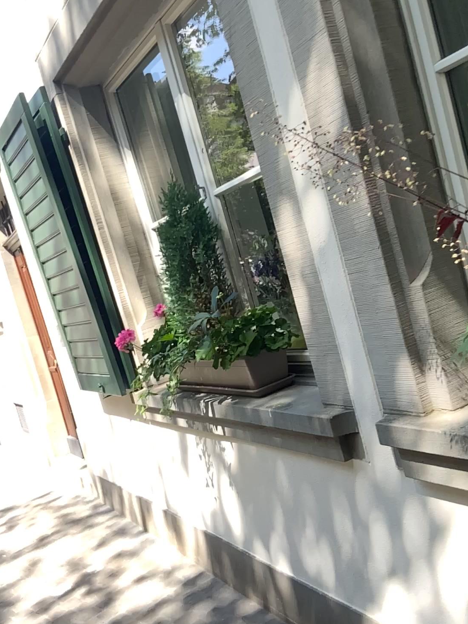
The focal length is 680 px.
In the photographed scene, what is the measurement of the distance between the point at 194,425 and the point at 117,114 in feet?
5.03

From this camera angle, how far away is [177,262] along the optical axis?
2613 mm

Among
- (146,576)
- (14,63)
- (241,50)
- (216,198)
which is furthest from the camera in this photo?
(14,63)

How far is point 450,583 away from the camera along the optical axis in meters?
1.67

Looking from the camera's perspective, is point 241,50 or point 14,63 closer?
point 241,50

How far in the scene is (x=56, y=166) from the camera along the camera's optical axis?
3.38 metres

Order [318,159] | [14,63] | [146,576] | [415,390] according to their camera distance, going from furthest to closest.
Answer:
[14,63]
[146,576]
[415,390]
[318,159]

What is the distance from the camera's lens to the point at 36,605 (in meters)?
3.39

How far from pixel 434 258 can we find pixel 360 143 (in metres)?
0.44

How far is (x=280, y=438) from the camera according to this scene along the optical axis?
2.28 m

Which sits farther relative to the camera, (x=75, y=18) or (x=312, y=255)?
(x=75, y=18)

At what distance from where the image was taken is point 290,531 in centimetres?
237

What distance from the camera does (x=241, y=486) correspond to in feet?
8.57

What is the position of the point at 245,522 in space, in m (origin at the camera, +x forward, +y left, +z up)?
(2.67, -0.04, -0.82)

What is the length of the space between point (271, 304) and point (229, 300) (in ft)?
0.55

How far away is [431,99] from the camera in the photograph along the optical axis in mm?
1561

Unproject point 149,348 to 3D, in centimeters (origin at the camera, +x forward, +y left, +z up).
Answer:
(273, 34, -15)

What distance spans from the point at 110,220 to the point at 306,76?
184 centimetres

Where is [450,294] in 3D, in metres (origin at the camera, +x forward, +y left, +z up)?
(1.59, -0.51, 0.04)

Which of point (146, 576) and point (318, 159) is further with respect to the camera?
point (146, 576)

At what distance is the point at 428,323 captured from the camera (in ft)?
5.19

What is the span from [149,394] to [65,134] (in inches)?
55.5

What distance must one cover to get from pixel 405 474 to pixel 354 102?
910 millimetres
